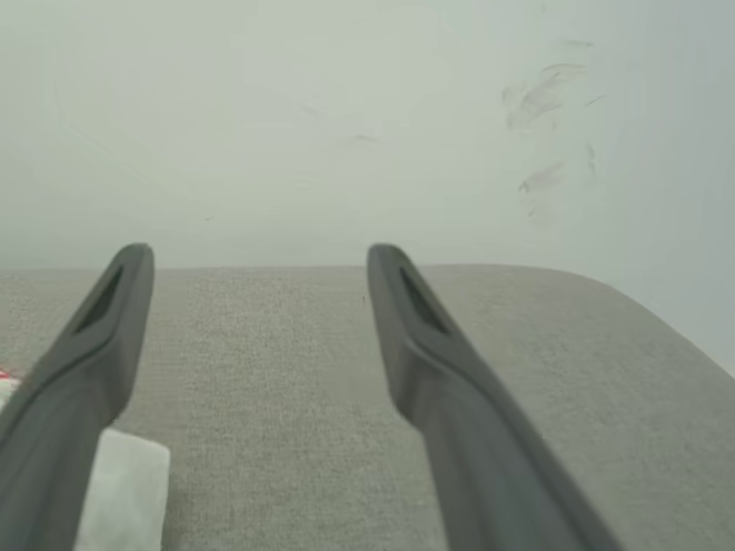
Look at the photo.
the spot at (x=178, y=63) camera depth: 0.49 m
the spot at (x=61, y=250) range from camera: 0.55 m
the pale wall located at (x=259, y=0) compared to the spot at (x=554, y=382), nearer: the spot at (x=554, y=382)
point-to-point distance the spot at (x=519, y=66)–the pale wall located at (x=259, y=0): 0.27 m
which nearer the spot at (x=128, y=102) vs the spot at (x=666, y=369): the spot at (x=666, y=369)
